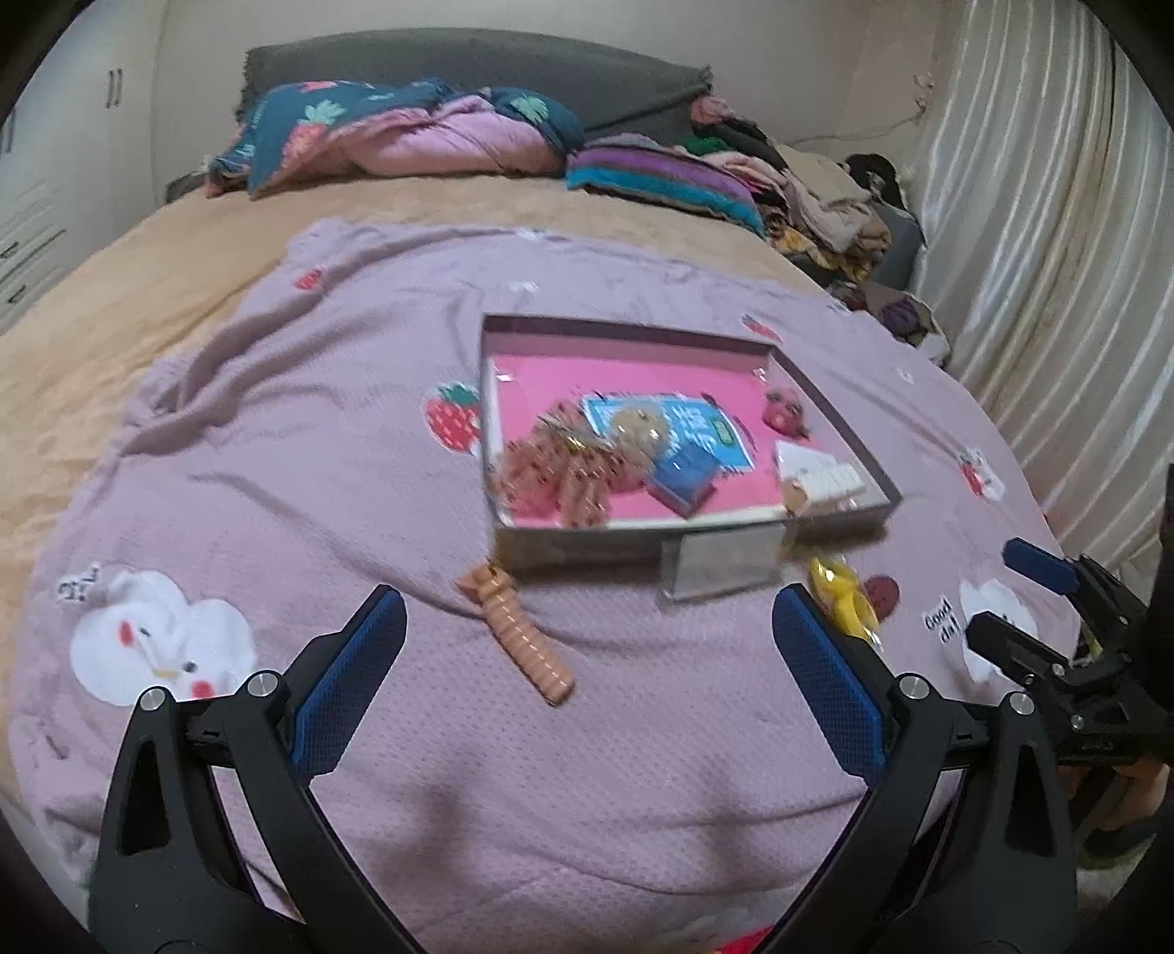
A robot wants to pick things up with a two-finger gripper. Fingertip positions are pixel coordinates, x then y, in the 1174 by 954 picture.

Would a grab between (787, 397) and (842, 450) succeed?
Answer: No

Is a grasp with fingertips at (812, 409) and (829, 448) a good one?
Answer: No

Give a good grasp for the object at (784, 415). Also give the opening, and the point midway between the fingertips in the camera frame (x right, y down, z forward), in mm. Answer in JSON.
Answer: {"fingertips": [[754, 390], [810, 445]], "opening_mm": 79, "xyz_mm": [178, -47, 385]}

